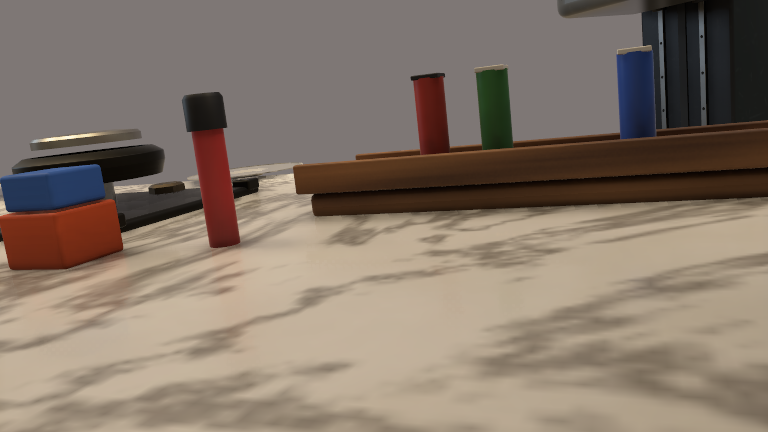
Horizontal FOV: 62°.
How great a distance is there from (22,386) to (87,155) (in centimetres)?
45.7

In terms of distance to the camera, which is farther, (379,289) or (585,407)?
(379,289)

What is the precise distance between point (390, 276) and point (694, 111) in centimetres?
98.4

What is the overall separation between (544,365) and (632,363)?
0.087ft

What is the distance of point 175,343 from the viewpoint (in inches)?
10.39

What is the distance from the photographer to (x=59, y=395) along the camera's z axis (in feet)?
0.733

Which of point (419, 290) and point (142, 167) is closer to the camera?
point (419, 290)

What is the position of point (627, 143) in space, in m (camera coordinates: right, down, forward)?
(0.167, -0.050, 0.440)

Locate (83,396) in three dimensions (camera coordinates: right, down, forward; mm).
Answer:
(-103, 62, 220)

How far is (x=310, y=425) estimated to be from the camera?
182mm

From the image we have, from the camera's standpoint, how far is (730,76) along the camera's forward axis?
105.0 centimetres

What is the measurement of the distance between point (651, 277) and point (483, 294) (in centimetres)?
7.3

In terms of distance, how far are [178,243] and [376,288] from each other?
9.38 inches

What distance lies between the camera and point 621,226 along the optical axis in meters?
0.383

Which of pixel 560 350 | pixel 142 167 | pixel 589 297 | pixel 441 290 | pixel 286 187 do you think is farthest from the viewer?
pixel 286 187

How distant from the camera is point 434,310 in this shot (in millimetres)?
269

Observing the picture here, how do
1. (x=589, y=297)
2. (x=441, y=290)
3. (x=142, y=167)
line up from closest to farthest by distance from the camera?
(x=589, y=297) < (x=441, y=290) < (x=142, y=167)

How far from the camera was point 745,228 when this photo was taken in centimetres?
34.6

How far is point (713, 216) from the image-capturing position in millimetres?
383

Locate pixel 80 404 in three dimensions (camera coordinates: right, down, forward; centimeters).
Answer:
(-10.1, 6.3, 21.4)

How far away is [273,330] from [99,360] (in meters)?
0.068

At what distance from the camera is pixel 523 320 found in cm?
24.6

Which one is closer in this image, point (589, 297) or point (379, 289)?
point (589, 297)
